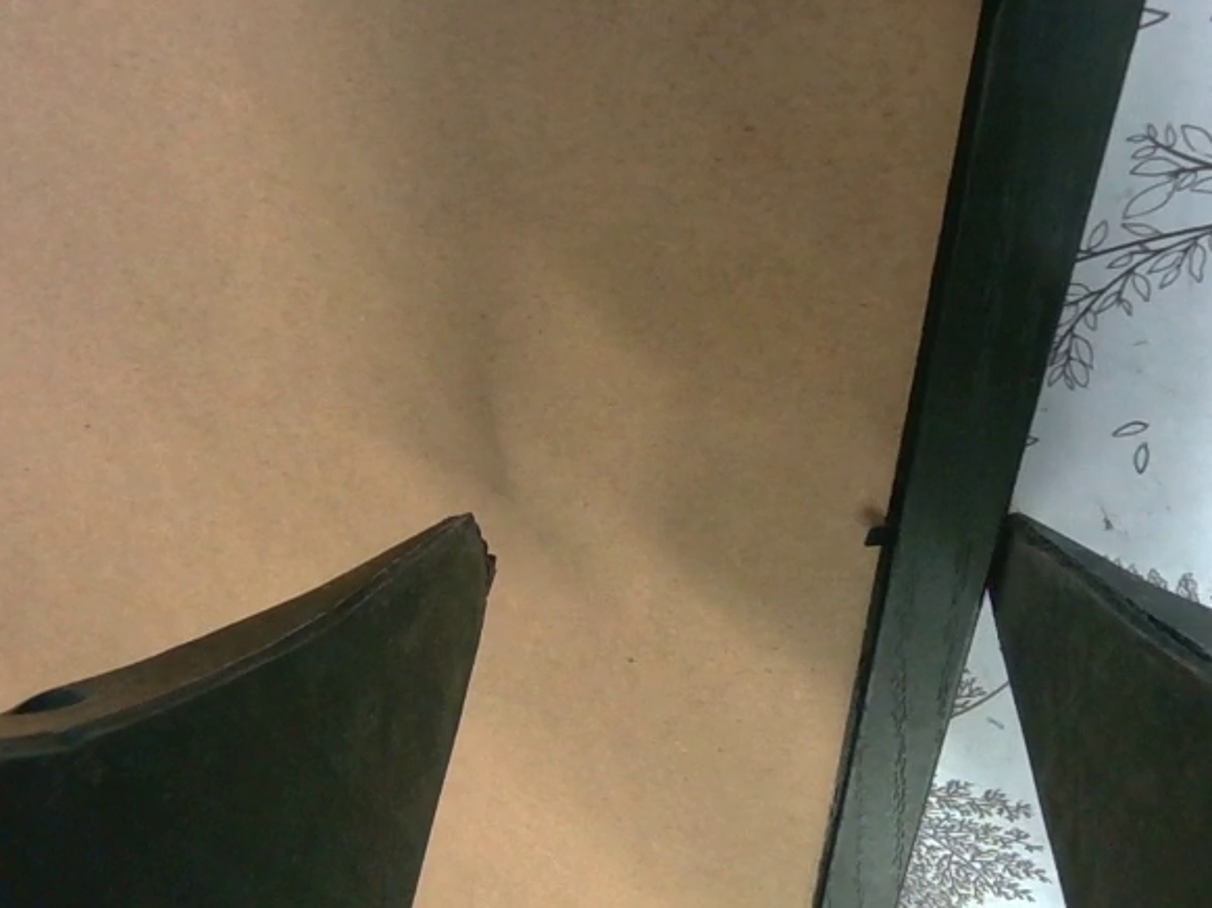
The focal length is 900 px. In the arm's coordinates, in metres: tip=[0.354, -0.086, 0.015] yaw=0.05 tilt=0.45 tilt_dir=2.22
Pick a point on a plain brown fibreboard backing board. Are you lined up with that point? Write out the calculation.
Plain brown fibreboard backing board: pixel (377, 225)
Spot straight below the gripper: (745, 512)
Gap right in the picture ≈ -0.066 m
Gap up in the picture ≈ 0.044 m
Picture right, in the arm's axes = (cos(yaw), sin(yaw)) = (cos(0.05), sin(0.05)) = (0.999, 0.050)
Picture up, in the arm's axes = (-sin(yaw), cos(yaw)) = (-0.050, 0.999)
Move = gap right × picture right + gap up × picture up = -0.066 × (0.999, 0.050) + 0.044 × (-0.050, 0.999) = (-0.068, 0.041) m
Target = tip + move = (0.354, -0.086) + (-0.068, 0.041) = (0.286, -0.045) m
Distance to move = √((-0.068)² + 0.041²) = 0.079 m
Lined up (within 0.02 m)? 0.079 ≥ 0.02, so no
